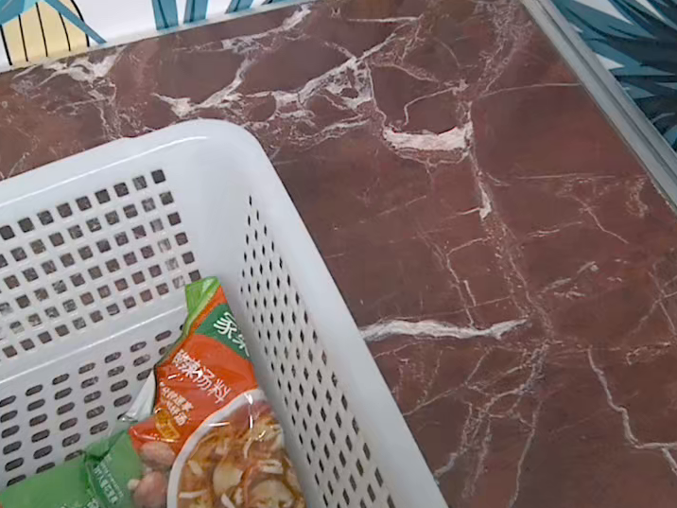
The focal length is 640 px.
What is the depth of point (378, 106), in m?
0.498
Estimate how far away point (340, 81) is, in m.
0.518
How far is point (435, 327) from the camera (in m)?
0.384
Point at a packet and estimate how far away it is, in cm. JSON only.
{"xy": [197, 483], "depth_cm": 31.9}
